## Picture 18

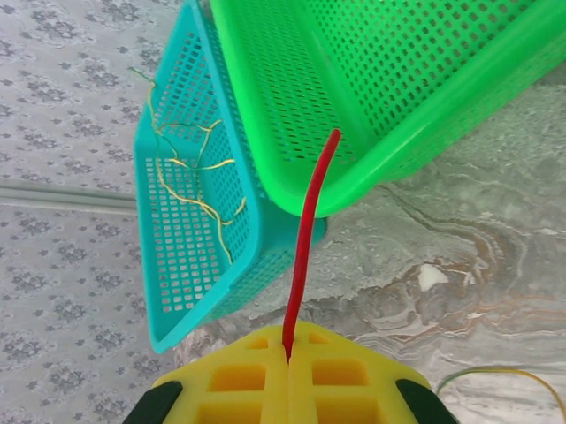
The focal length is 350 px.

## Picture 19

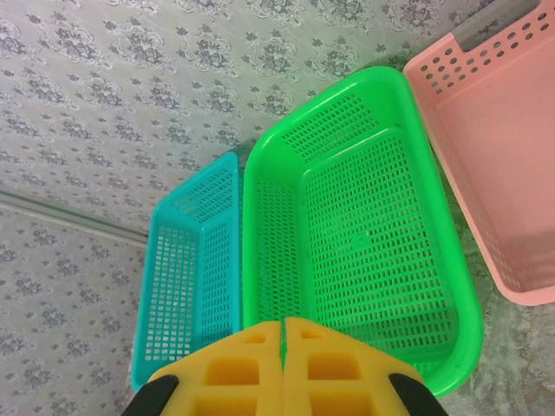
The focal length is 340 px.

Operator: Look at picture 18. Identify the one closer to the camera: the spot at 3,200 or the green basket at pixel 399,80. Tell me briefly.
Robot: The green basket at pixel 399,80 is nearer the lens.
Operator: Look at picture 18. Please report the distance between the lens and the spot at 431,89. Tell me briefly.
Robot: The camera is 248 millimeters from the spot at 431,89.
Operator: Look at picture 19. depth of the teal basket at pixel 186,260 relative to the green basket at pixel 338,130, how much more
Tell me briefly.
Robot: About 183 millimeters.
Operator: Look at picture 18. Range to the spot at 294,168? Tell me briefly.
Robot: The spot at 294,168 sits about 249 millimeters away.
